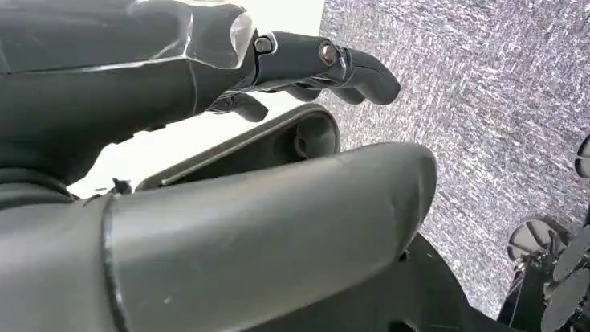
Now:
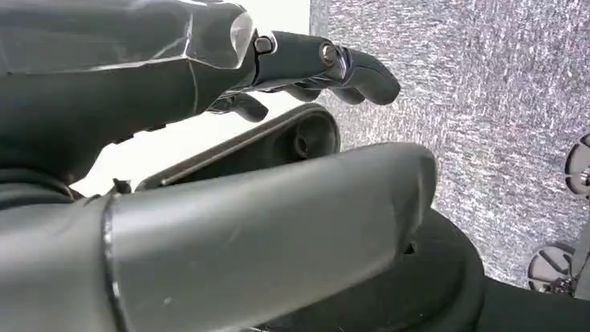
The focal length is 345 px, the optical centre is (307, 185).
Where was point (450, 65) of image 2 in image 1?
[490, 6]
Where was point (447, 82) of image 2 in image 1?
[482, 26]
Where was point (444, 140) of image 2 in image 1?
[462, 90]
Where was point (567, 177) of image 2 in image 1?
[577, 158]
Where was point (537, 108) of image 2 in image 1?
[571, 78]
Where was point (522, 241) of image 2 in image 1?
[513, 208]
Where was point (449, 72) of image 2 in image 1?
[487, 15]
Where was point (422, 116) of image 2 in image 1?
[445, 58]
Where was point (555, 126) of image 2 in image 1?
[583, 102]
